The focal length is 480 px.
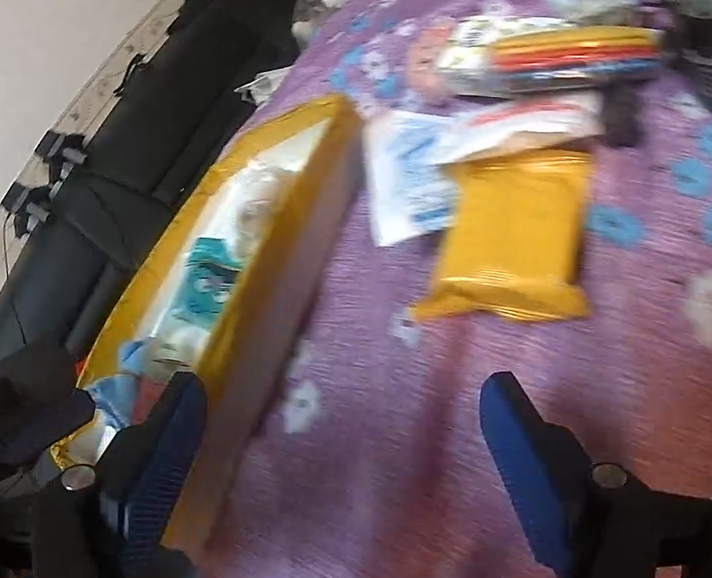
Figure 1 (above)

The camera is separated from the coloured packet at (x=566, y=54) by 173 mm.
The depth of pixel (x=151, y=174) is 1190 mm.
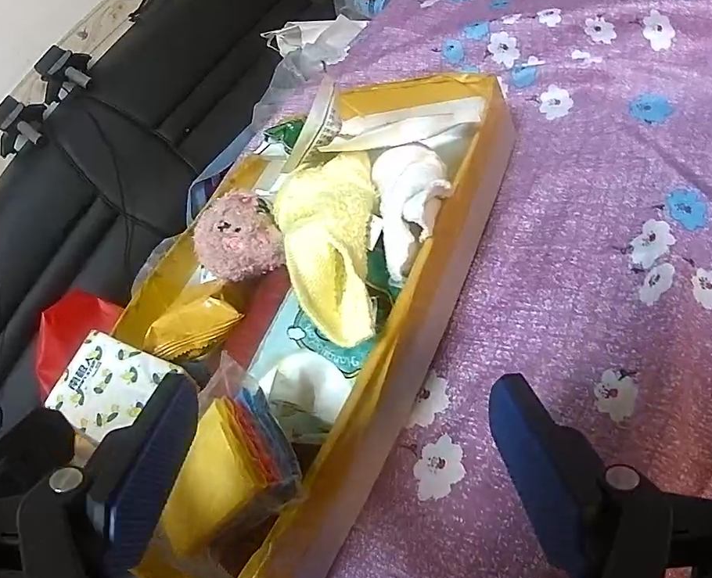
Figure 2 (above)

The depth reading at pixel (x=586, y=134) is 240 mm.
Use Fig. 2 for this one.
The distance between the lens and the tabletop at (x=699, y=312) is 157 mm.
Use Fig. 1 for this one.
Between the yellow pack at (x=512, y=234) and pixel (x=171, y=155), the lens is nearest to the yellow pack at (x=512, y=234).
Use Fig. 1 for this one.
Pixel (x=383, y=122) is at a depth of 249 mm.
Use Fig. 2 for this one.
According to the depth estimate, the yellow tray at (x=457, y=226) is 205 mm from the camera.
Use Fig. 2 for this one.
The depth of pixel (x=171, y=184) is 1074 mm.
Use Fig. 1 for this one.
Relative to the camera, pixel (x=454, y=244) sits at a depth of 176 mm.
